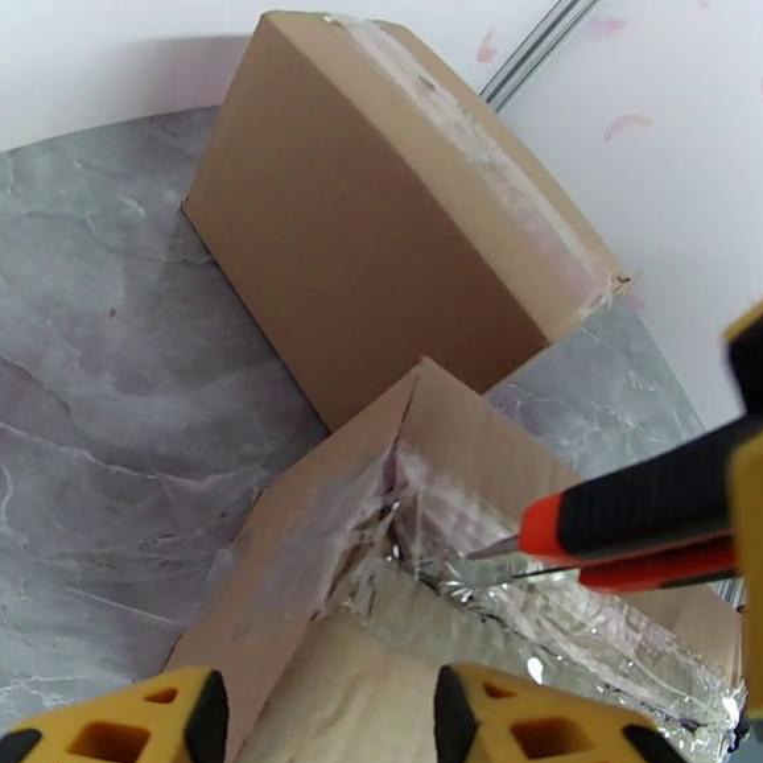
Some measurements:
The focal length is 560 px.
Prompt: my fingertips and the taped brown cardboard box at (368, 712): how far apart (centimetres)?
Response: 5.1 cm

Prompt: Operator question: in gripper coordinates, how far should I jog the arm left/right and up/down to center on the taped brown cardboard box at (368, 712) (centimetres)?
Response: right by 0.6 cm, down by 4.5 cm

